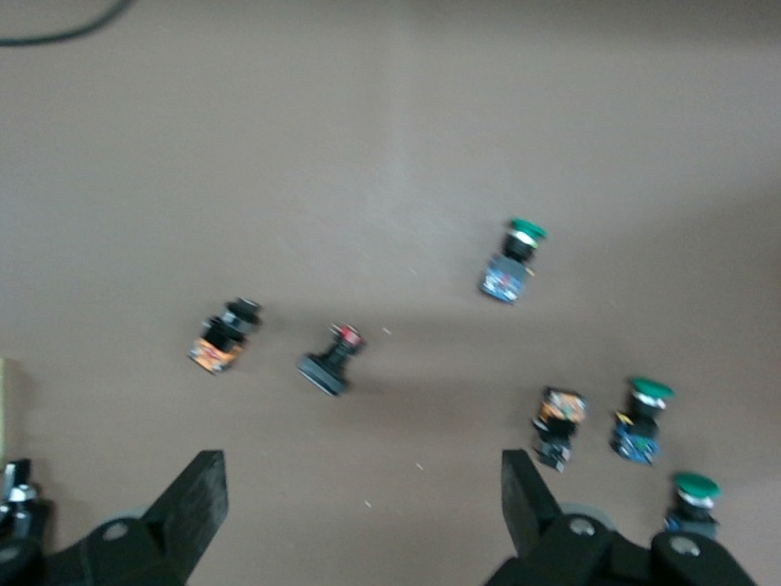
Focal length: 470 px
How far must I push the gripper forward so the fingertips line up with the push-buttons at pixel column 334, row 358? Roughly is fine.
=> ~12 in
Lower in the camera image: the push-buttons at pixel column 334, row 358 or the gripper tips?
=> the gripper tips
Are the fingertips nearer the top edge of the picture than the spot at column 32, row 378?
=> no
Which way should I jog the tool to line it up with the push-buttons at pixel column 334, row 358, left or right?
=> left
